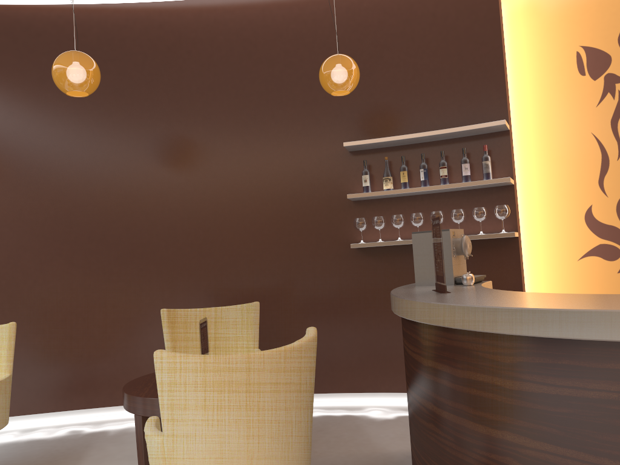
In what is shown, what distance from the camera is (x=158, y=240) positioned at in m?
4.92

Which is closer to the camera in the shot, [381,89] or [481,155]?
[481,155]

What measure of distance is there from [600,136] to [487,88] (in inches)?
44.7

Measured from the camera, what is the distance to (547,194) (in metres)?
4.91

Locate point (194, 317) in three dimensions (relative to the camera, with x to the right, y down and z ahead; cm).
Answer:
(-89, 65, 412)

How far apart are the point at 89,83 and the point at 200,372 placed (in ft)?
7.74

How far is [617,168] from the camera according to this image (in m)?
4.57

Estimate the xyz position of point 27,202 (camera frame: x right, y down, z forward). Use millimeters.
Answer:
(-2539, -269, 4827)

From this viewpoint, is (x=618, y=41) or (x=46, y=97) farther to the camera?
(x=46, y=97)

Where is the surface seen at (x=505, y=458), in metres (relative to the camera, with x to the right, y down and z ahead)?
(0.74, 0.86, 2.04)

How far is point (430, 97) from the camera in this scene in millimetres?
4609

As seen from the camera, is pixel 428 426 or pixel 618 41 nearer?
pixel 428 426

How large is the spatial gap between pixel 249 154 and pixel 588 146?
3007 mm

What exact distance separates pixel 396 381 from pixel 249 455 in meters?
2.85

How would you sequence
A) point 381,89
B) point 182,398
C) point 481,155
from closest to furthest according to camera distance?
point 182,398, point 481,155, point 381,89

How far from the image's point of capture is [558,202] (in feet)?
15.9

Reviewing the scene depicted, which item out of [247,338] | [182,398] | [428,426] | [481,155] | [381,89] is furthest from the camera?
[381,89]

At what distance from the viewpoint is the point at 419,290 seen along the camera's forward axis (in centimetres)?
297

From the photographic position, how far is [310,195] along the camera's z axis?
487 cm

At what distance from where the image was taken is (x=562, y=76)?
4823 millimetres

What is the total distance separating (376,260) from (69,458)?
111 inches

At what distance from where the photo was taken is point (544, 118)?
492 cm

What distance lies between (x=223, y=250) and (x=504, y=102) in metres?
2.74
